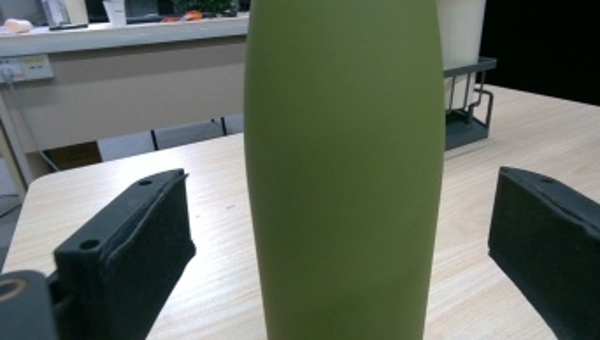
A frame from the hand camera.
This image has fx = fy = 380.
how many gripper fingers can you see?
two
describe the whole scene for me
A tall, smooth green object stands on a light wood table between two dark gripper fingers. Behind it on the right is a dark wire holder with something pale in it. Another desk or counter with assorted items on it is in the background, with wall sockets at the left.
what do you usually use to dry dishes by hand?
a dish towel
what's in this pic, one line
A robot gripper's open fingers on either side of a tall green object on a light wood table.
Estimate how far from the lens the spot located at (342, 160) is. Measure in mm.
110 millimeters.
